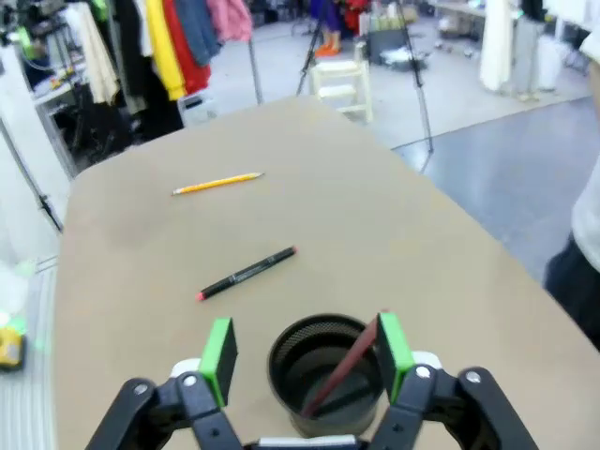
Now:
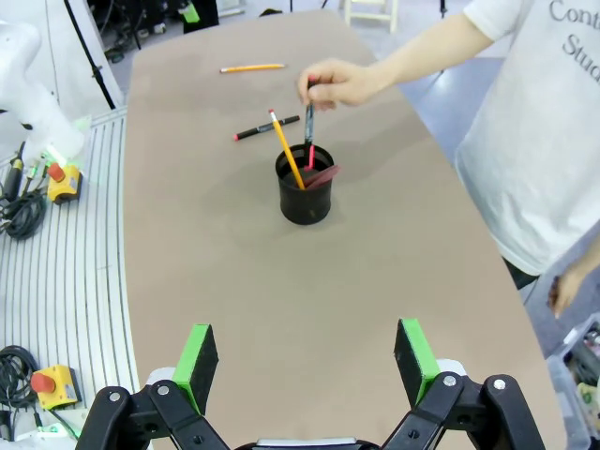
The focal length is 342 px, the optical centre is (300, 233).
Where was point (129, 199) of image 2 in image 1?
[60, 397]
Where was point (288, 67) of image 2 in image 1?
[264, 176]
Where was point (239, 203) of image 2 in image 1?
hidden
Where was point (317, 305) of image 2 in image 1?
out of view
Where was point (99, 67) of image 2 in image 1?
[44, 197]
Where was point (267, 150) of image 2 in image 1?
[253, 310]
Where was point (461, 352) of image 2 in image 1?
out of view
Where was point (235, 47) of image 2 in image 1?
[195, 157]
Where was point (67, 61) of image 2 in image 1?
[28, 189]
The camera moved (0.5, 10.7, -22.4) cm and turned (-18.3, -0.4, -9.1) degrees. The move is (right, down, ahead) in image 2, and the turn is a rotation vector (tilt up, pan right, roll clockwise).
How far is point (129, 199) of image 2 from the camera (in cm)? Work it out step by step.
Same point in image 1: (60, 397)
Lens distortion: too large to triangulate
Depth ≈ 57.0 cm
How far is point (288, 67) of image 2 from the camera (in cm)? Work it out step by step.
Same point in image 1: (264, 176)
Lens distortion: too large to triangulate
Depth ≈ 72.6 cm
